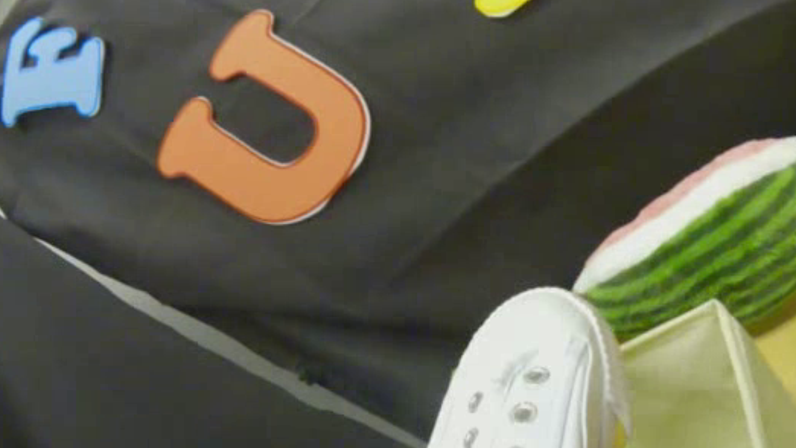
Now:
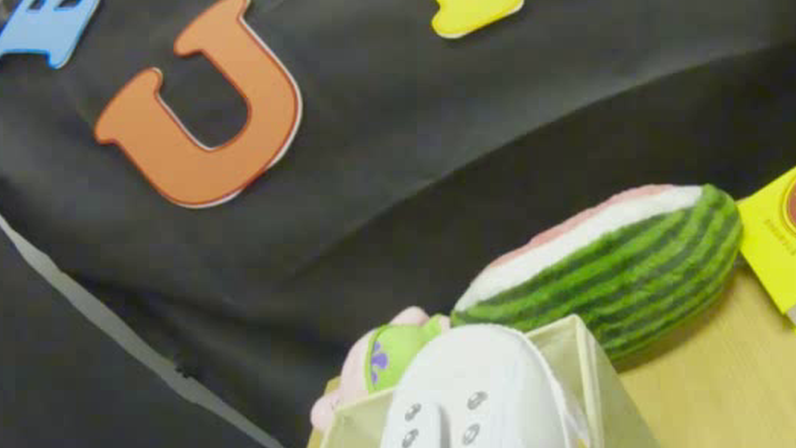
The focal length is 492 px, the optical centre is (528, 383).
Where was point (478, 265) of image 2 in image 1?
[591, 245]
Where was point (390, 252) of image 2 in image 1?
[496, 238]
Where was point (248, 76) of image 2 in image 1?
[302, 88]
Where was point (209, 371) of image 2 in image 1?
[334, 376]
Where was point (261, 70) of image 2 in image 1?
[312, 80]
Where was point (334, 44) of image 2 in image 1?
[379, 43]
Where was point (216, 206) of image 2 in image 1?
[307, 219]
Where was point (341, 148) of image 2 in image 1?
[421, 143]
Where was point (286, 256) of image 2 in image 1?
[392, 257]
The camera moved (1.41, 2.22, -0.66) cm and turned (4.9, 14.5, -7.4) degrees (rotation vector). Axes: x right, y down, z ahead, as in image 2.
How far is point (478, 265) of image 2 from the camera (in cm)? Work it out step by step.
In image 1: (591, 245)
Lens distortion: too large to triangulate
Depth ≈ 67.8 cm
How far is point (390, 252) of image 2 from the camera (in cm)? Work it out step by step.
In image 1: (496, 238)
Lens distortion: too large to triangulate
Depth ≈ 65.5 cm
